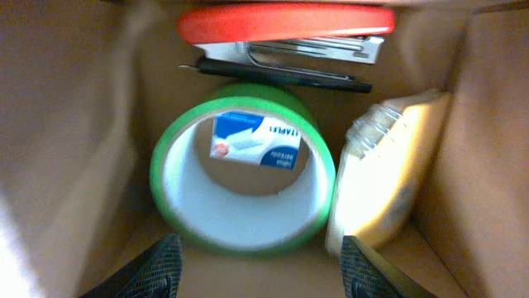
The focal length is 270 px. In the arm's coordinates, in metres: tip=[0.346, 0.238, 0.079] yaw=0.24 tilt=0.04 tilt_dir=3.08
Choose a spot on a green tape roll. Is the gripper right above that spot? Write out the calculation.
Green tape roll: pixel (240, 223)
Where the gripper would land: (267, 155)
Offset right in the picture ≈ -0.017 m
Offset up in the picture ≈ -0.040 m
Picture right, in the arm's axes = (cos(yaw), sin(yaw)) = (cos(0.24), sin(0.24)) = (0.971, 0.238)
Picture up, in the arm's axes = (-sin(yaw), cos(yaw)) = (-0.238, 0.971)
Move = offset right × picture right + offset up × picture up = -0.017 × (0.971, 0.238) + (-0.040) × (-0.238, 0.971) = (-0.007, -0.043) m
Goal = tip + move = (0.346, 0.238) + (-0.007, -0.043) = (0.339, 0.195) m
Length of the move = √((-0.007)² + (-0.043)²) = 0.044 m
Lined up (within 0.02 m)? 0.044 ≥ 0.02, so no
